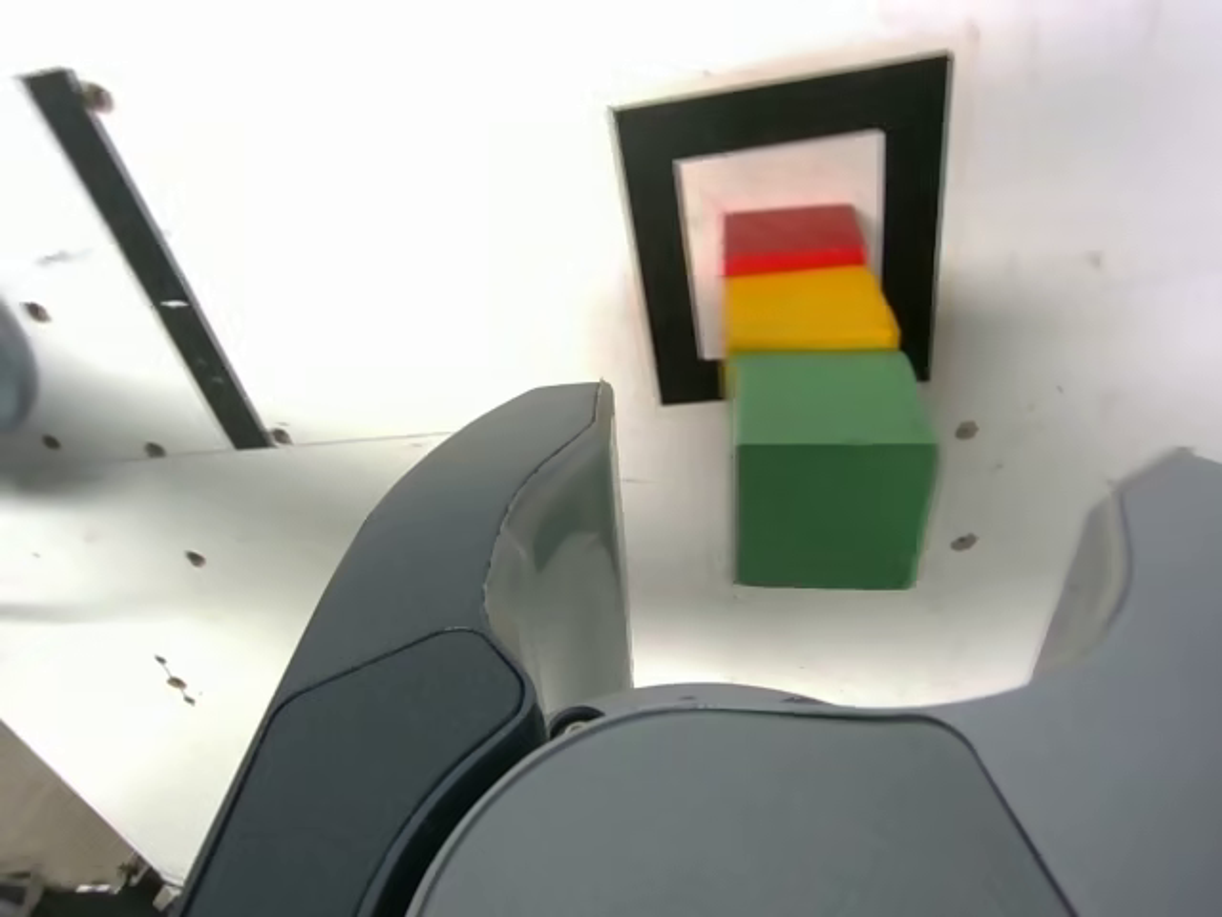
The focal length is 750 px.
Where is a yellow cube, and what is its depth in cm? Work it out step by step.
Location: (829, 306)
Edges: (727, 312), (889, 307)
Size in pixels = sqrt((889 - 727)^2 + (312 - 307)^2) = 162 px
Physical size: about 4.0 cm
Distance from the camera = focal length * physical size / size in pixels = 750 * 4.0 / 162 = 18.5 cm
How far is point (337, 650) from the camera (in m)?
0.07
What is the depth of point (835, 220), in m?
0.22
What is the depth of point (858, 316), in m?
0.18
